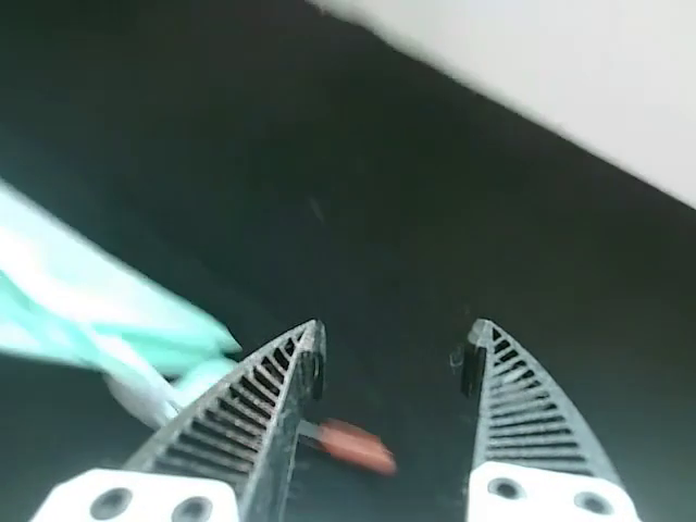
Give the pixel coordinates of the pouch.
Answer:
(88, 317)

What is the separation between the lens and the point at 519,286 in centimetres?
41.0

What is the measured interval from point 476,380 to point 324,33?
1.741 ft

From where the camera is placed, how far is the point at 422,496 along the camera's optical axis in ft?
1.06

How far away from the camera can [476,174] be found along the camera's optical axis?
470 millimetres

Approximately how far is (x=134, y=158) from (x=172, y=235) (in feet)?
0.30

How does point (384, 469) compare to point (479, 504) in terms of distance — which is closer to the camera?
point (479, 504)

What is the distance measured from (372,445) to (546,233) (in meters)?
0.24

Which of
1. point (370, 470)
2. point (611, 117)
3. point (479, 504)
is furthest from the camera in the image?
point (611, 117)

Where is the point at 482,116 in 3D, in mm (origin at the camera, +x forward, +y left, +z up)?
(511, -144, 141)

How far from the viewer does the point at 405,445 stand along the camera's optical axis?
33.7 cm

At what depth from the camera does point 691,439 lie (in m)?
0.35

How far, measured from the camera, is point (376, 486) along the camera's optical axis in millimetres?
323

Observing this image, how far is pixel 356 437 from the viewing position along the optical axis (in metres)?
0.34

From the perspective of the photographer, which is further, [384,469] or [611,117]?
[611,117]

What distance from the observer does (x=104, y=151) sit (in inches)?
17.54

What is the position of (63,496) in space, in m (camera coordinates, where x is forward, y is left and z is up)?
(0.073, 0.041, -0.036)

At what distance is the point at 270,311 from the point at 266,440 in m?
0.29
